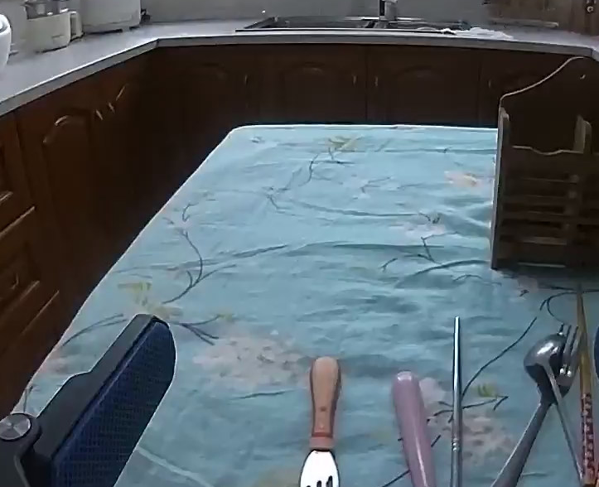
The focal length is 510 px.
From the camera's viewpoint, is the surface at (190, 9) closer in than the surface at (308, 467)? True or false?

False

Tell me which of the surface at (117, 238) and the surface at (254, 241) sits nearer to the lens.

The surface at (254, 241)

The surface at (381, 71) — depth?

1.48m

From the camera, how far is the surface at (499, 72)?

1.43m

How far apart, point to point, are the surface at (86, 185) and the surface at (117, 238)?

0.22m

Checking: how far is the surface at (86, 185) from my camera right now?

1.30m

